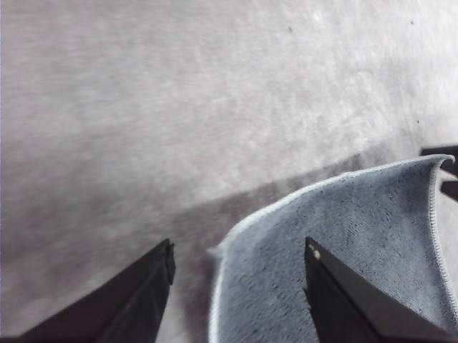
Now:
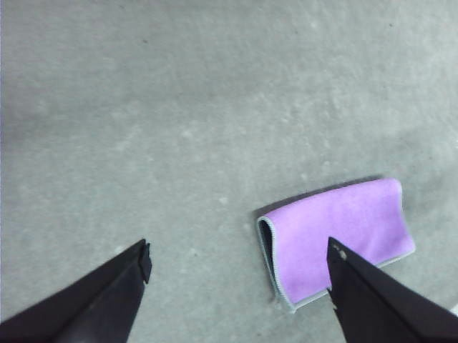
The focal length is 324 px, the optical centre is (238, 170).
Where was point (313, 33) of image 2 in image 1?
[317, 30]
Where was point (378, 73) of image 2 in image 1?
[408, 100]
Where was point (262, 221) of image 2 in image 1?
out of view
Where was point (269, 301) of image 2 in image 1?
out of view
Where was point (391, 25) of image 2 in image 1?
[411, 22]
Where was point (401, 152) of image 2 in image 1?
[448, 227]
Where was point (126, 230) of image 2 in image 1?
out of view
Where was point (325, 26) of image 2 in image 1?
[334, 18]
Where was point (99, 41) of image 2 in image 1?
out of view
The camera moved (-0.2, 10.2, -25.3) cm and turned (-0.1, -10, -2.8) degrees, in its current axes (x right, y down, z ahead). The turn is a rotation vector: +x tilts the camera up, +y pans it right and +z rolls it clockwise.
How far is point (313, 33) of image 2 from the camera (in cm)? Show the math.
Same point in image 1: (317, 30)
Lens distortion: small
Without the rotation = (317, 30) rotated by (0.1, 10, 2.8) degrees = (388, 26)
Parallax in x = 388 - 313 = 75 px
Pixels from centre = 388 - 238 = 150 px
Depth = (focal length * move right - pixels from centre * move ahead) / parallax = (324 * (-0.2) - 150 * (-25.3)) / 75 = (-64.8 - (-3795)) / 75 = 3730.2 / 75 = 49.7 cm
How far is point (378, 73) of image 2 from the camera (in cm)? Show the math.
Same point in image 1: (408, 100)
Lens distortion: small
Without the rotation = (408, 100) rotated by (0.1, 10, 2.8) degrees = (492, 102)
Parallax in x = 492 - 378 = 114 px
Pixels from centre = 492 - 238 = 254 px
Depth = (focal length * move right - pixels from centre * move ahead) / parallax = (324 * (-0.2) - 254 * (-25.3)) / 114 = (-64.8 - (-6426.2)) / 114 = 6361.4 / 114 = 55.8 cm
